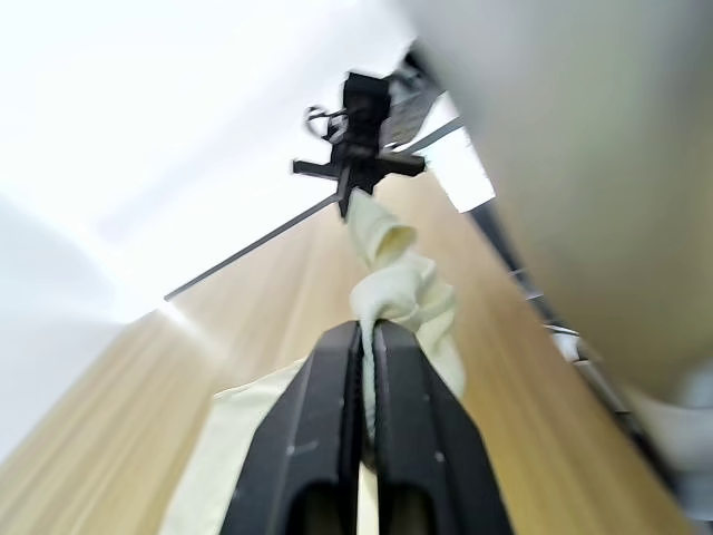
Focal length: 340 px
**Find the depth of point 682,109. (Unit: cm)**
Around 12 centimetres.

**Find the depth of point 371,324. (Unit: cm)**
Around 10 centimetres.

**Find the depth of point 251,372. (Unit: cm)**
Around 41 centimetres.

**Find the depth of point 254,304. (Unit: cm)**
Around 57 centimetres.

**Find the depth of point 409,342. (Unit: cm)**
Around 8 centimetres.

**Find the depth of point 210,414. (Unit: cm)**
Around 38 centimetres.

**Measure the straight-line distance from point 682,109 to point 371,324. (Unit: cm)**
Around 13 centimetres.

**what is distance of point 371,154 to the camera
(Unit: cm)**
Around 33 centimetres.

